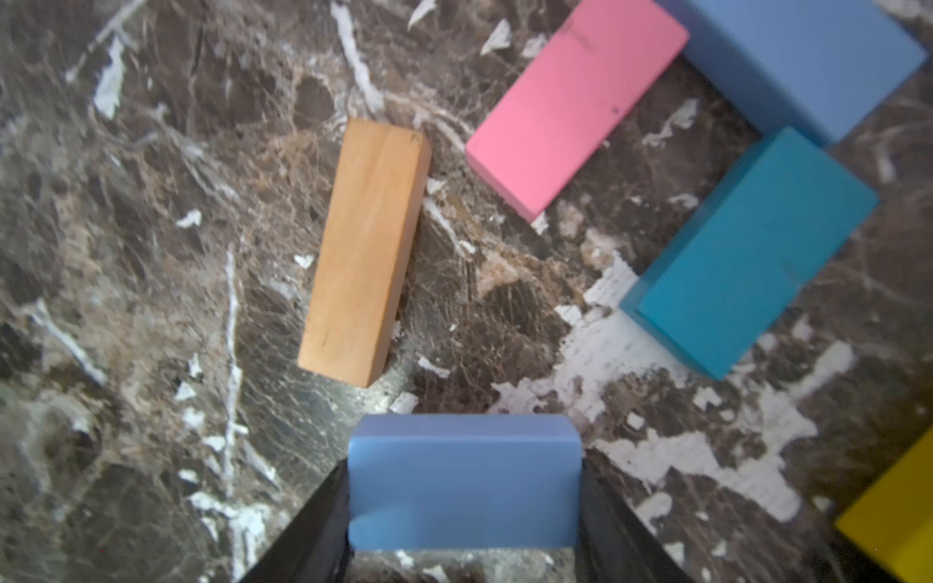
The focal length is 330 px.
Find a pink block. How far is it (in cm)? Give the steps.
Pixel: (570, 106)
Endpoints: (532, 61), (612, 129)
Size in pixels = √((612 − 532)² + (129 − 61)²) = 105 px
Real size ≈ 2.9 cm
Depth = focal length × real size / size in pixels = 330 × 2.9 / 105 = 9.1 cm
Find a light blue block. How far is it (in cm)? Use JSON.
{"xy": [465, 478], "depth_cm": 8.4}
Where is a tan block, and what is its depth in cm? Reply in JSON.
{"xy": [366, 251], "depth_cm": 10.0}
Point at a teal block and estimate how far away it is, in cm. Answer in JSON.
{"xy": [753, 251], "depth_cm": 8.8}
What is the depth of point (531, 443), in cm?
8.4
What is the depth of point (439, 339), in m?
0.11
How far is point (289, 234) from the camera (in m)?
0.12
